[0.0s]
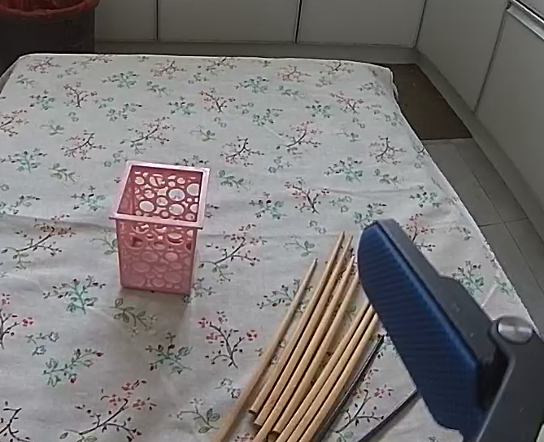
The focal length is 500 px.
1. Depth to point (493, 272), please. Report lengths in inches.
21.0 inches
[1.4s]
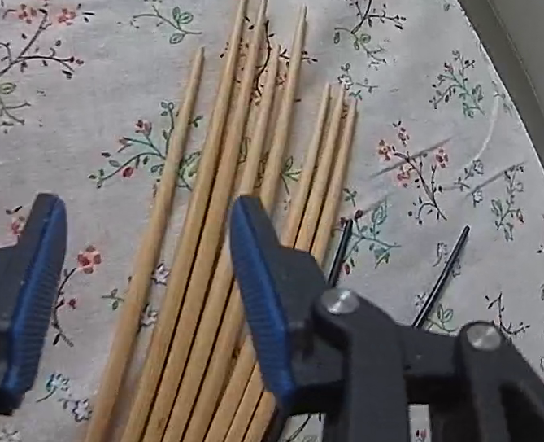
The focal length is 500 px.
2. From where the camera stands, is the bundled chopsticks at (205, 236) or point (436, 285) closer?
the bundled chopsticks at (205, 236)
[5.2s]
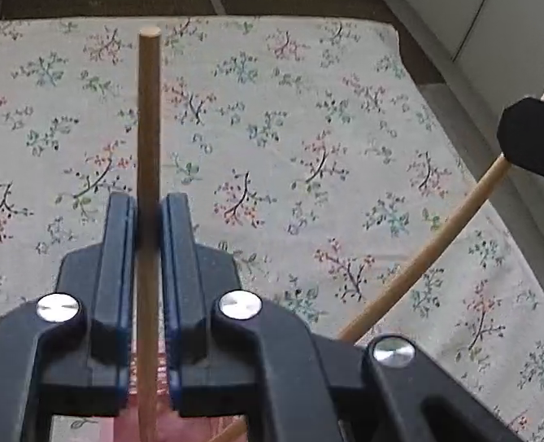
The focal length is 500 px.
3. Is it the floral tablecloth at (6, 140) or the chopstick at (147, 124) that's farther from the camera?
the floral tablecloth
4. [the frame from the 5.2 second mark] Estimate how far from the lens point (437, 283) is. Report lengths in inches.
16.9 inches
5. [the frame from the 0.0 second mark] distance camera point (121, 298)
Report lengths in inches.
17.8 inches
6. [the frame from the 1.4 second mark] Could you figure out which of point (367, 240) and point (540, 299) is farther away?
point (540, 299)
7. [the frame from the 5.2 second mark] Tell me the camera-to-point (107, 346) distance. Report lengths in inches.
3.1 inches
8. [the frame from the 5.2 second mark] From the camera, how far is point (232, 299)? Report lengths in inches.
3.4 inches
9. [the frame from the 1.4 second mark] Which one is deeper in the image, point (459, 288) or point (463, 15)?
point (463, 15)
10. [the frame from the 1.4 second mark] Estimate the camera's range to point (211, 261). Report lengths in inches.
8.2 inches
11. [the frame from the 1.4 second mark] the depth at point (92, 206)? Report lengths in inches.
7.9 inches
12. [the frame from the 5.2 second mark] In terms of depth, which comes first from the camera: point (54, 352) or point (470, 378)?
point (54, 352)
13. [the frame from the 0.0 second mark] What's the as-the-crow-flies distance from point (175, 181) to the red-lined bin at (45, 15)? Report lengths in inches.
27.0 inches
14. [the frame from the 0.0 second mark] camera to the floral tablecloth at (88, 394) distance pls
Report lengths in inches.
14.8 inches
